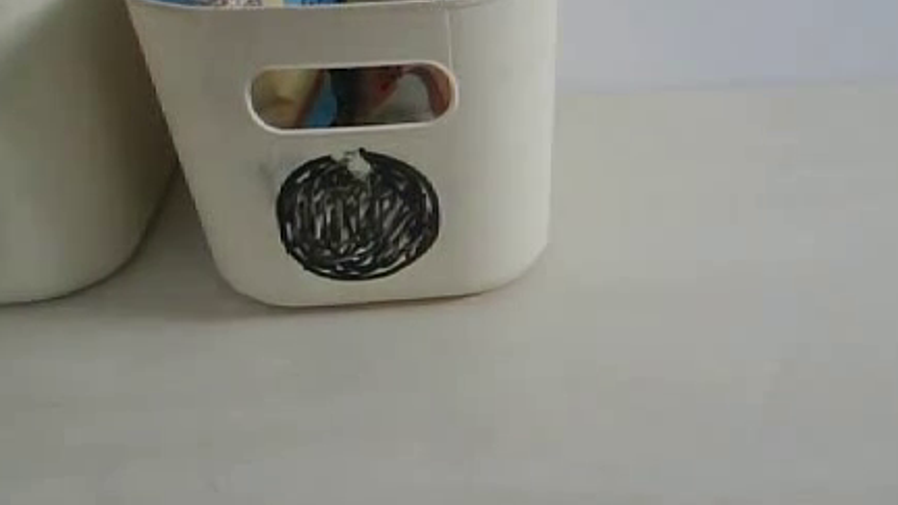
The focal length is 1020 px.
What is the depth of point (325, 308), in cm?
46.9
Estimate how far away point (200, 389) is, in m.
0.422
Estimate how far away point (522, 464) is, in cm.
38.5
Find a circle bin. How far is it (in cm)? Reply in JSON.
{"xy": [395, 213], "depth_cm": 43.5}
